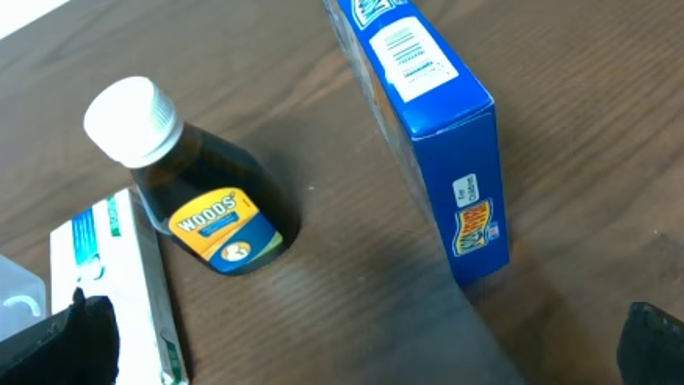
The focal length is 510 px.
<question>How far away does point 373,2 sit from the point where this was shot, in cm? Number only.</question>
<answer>17.1</answer>
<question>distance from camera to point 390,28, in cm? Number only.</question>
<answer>15.8</answer>
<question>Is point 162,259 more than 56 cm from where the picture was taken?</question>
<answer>Nope.</answer>
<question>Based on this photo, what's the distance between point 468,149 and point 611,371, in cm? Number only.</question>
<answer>10.7</answer>
